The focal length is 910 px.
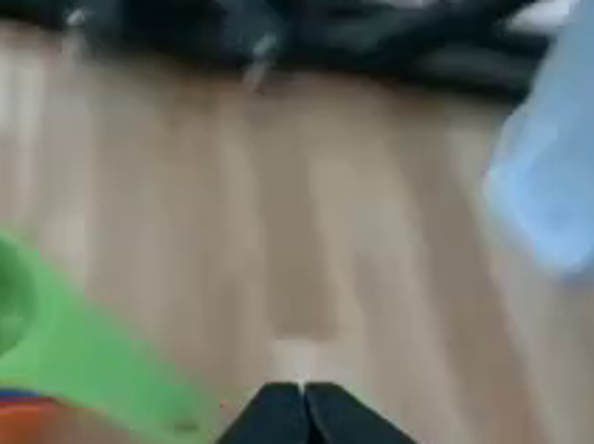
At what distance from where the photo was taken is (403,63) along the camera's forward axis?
0.587m

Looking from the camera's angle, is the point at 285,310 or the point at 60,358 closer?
the point at 60,358

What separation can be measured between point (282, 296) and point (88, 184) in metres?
0.113

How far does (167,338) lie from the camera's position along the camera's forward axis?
16.04 inches

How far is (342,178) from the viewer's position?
522 mm

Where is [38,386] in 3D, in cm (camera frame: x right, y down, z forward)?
(-8.5, 5.4, 28.9)

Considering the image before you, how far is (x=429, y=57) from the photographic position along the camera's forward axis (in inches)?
23.39

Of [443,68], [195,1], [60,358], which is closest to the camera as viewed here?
[60,358]

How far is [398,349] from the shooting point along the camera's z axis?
0.449 m

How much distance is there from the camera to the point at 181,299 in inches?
16.75

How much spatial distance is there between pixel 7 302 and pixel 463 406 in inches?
8.92

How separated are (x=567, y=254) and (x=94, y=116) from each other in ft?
0.885

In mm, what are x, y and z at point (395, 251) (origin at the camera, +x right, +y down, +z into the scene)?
(52, 16, 495)

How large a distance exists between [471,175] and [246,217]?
15.9cm

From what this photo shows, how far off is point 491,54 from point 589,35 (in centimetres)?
15.3

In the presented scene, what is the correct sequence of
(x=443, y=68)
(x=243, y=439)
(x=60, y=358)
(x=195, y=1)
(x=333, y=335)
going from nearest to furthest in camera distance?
(x=243, y=439) → (x=60, y=358) → (x=333, y=335) → (x=195, y=1) → (x=443, y=68)

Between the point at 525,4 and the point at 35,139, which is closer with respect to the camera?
the point at 35,139

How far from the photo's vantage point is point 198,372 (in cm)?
40.1

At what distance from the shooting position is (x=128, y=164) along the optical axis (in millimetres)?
474

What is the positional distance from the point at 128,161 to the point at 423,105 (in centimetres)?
21.2

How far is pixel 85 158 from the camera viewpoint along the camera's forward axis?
1.534ft

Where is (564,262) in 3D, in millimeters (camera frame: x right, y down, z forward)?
(147, 23, 517)
